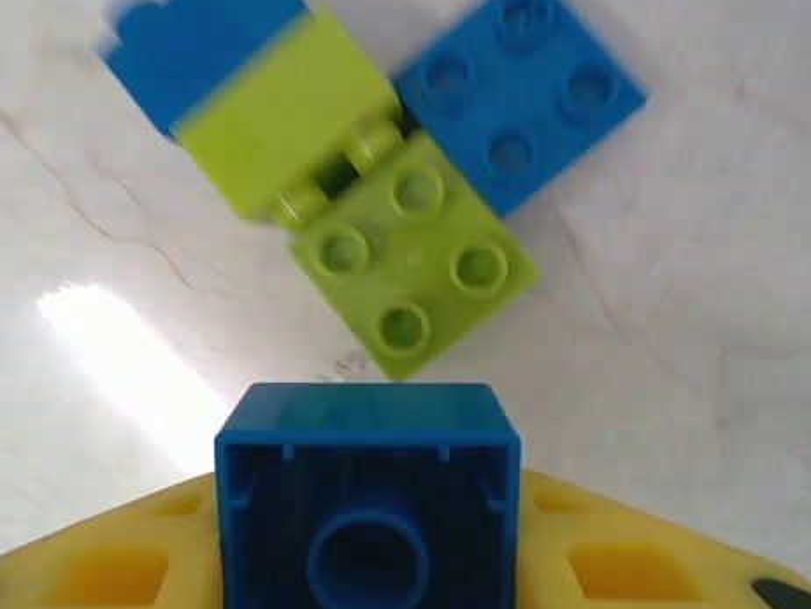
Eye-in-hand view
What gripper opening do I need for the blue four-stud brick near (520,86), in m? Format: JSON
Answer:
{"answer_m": 0.031}
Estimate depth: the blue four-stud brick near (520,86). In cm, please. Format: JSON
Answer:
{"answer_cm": 11.4}
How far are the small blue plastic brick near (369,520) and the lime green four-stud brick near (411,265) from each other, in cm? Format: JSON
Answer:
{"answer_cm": 4.7}
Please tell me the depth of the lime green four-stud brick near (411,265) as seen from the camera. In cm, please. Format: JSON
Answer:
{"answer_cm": 11.2}
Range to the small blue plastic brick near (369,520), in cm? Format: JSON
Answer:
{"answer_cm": 7.4}
